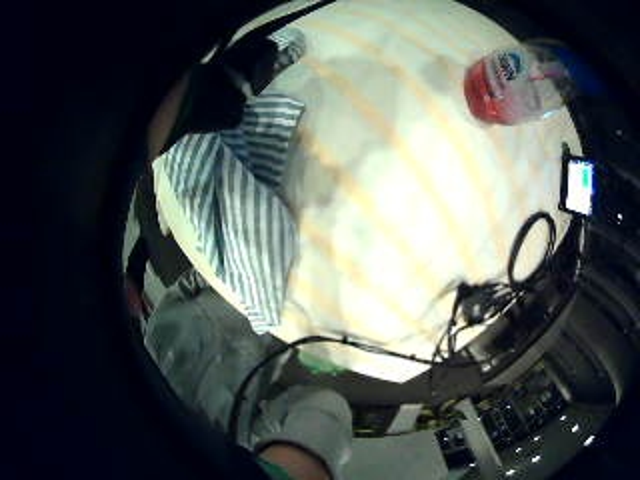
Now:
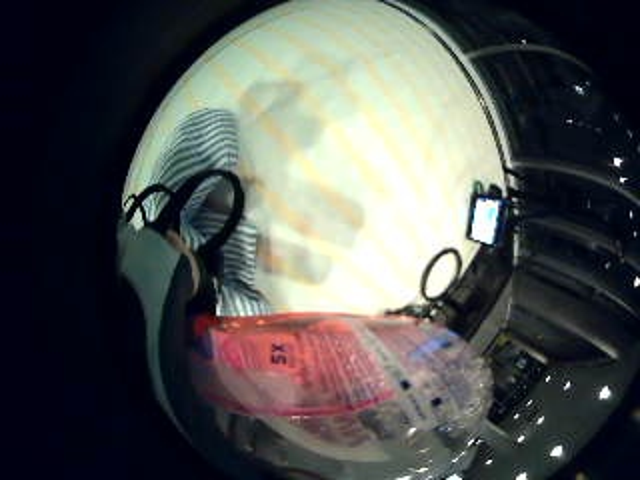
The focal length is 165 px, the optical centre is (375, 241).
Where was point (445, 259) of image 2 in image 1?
[538, 226]
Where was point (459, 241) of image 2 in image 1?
[552, 208]
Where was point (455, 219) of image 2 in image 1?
[550, 177]
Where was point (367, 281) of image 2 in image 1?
[455, 221]
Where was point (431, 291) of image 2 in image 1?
[519, 270]
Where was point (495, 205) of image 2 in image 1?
[588, 168]
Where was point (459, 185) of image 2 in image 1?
[550, 138]
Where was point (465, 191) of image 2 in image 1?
[555, 148]
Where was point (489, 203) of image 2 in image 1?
[582, 165]
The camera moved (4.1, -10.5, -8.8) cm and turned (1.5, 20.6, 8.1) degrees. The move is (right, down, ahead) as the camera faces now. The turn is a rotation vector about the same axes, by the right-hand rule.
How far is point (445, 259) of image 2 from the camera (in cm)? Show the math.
In image 1: (538, 226)
Lens distortion: too large to triangulate
Estimated depth ≈ 40.0 cm
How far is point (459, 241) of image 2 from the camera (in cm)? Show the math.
In image 1: (552, 208)
Lens distortion: too large to triangulate
Estimated depth ≈ 40.4 cm
